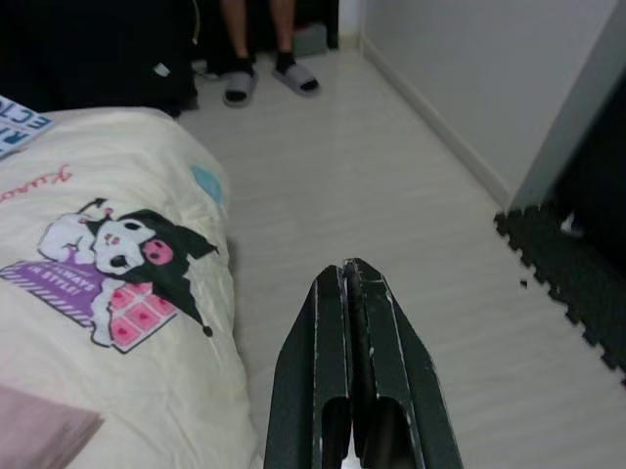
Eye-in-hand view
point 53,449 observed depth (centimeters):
32
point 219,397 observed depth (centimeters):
45
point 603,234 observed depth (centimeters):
93
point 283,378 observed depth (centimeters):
8
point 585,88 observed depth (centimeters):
84
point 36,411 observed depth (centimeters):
34
